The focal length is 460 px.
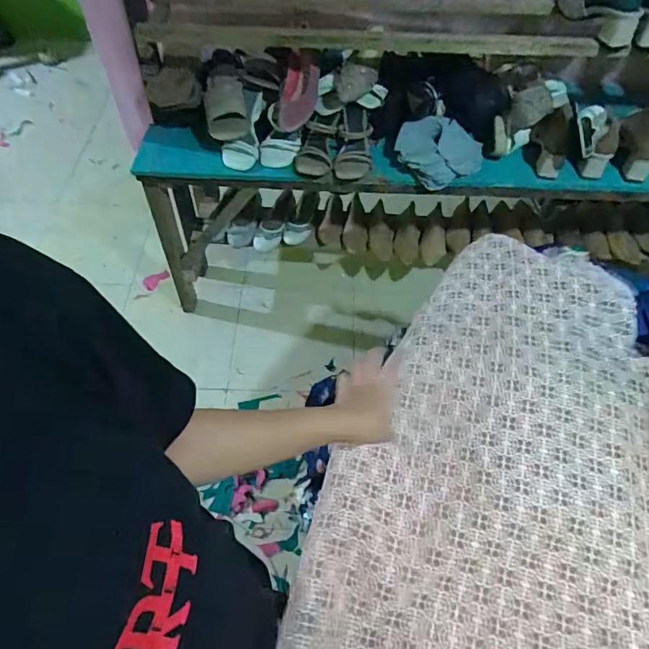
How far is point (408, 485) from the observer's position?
564 mm

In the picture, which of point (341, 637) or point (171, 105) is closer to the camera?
point (341, 637)

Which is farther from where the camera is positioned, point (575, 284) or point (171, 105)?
point (171, 105)

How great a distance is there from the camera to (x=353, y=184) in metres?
1.087

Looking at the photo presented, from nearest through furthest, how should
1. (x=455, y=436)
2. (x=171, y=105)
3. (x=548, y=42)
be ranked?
1. (x=455, y=436)
2. (x=548, y=42)
3. (x=171, y=105)

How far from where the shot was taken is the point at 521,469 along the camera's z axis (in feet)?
1.829

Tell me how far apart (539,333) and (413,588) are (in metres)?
0.376

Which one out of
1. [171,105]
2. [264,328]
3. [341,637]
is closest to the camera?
[341,637]

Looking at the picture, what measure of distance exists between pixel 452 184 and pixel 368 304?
641 mm

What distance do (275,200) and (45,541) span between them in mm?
1227

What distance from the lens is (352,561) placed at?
0.511 m

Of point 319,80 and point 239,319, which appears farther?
point 239,319

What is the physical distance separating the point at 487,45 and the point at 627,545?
2.965 feet

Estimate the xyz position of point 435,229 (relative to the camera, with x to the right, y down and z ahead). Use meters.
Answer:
(0.363, -0.309, 1.494)

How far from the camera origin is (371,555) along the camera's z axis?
51.4 centimetres

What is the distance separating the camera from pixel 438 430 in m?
0.603

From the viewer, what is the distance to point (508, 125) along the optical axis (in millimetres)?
1062

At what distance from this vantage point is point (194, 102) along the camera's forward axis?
1.019 meters

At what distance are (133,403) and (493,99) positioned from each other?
42.30 inches

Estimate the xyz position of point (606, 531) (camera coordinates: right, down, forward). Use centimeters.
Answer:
(32.1, 23.6, 52.3)

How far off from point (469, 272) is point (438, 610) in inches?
19.51

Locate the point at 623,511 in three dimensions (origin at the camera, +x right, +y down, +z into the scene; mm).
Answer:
(348, 218, 534)

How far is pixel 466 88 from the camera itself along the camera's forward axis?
1.061 metres
